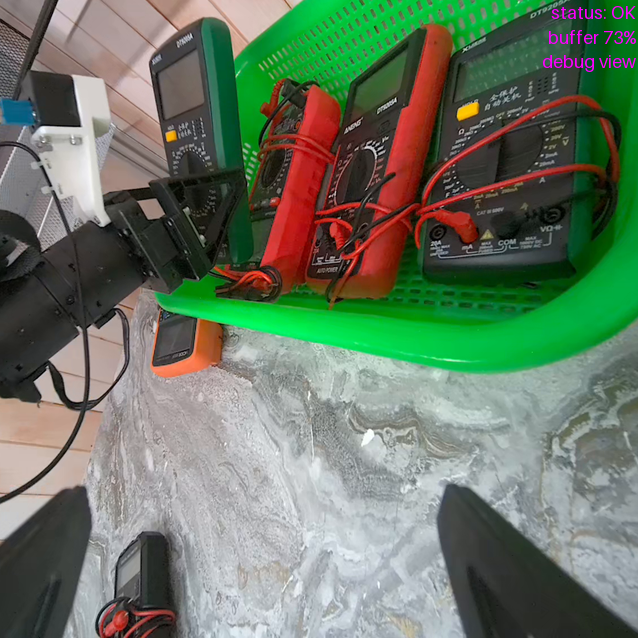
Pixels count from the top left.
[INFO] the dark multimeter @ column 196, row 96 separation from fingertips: 234 mm
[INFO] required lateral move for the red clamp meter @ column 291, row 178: right
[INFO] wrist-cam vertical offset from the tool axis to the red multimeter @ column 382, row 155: 51 mm up
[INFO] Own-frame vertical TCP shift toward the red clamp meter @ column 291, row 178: up
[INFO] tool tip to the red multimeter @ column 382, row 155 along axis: 218 mm
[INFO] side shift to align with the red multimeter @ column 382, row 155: 79 mm to the right
